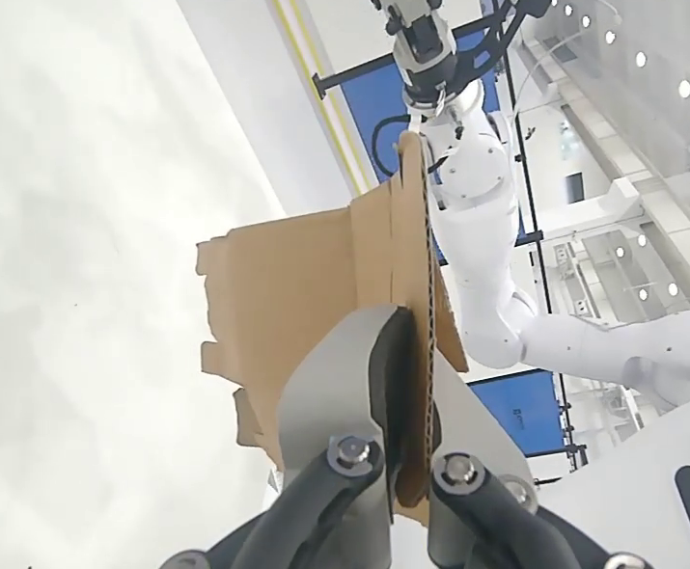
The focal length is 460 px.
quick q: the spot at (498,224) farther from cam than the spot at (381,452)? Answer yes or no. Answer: Yes
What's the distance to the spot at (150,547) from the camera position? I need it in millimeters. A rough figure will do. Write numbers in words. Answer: Three hundred sixty-four millimetres
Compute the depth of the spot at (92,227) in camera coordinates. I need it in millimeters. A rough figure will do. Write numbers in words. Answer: Four hundred thirteen millimetres
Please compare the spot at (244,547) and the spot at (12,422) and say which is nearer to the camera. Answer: The spot at (244,547)
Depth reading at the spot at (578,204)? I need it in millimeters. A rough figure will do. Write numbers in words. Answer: Six thousand one hundred fifty-nine millimetres
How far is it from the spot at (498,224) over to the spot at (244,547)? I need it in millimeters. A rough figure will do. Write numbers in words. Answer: Five hundred forty-six millimetres
